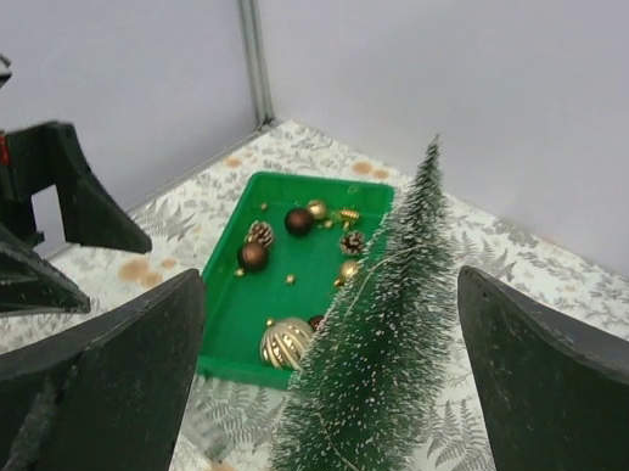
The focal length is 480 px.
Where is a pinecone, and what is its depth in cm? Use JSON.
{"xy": [260, 231], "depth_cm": 75.3}
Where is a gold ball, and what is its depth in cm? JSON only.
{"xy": [285, 341], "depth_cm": 57.3}
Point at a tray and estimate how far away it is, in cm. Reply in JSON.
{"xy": [239, 302], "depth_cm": 70.1}
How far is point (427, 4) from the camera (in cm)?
69.2
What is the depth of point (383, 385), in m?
0.314
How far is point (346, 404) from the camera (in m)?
0.322
